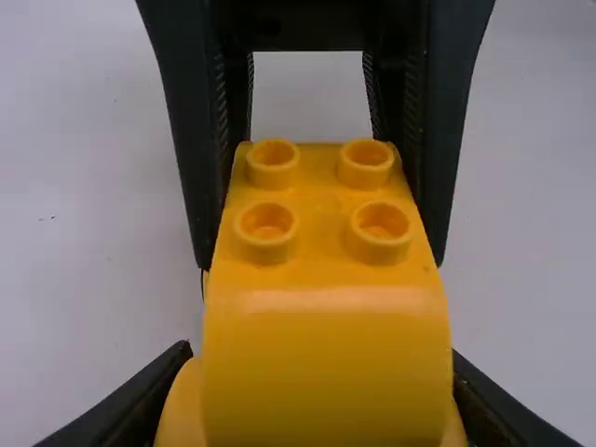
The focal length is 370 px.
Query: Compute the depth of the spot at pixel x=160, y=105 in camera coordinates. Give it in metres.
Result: 0.192 m
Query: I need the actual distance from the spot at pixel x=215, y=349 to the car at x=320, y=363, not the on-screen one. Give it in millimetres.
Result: 14 mm
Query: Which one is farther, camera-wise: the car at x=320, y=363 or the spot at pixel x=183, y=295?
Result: the spot at pixel x=183, y=295
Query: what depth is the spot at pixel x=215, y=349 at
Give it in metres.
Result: 0.049 m
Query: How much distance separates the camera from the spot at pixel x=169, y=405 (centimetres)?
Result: 6.2 cm
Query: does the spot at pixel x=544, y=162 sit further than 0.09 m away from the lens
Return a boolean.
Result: true
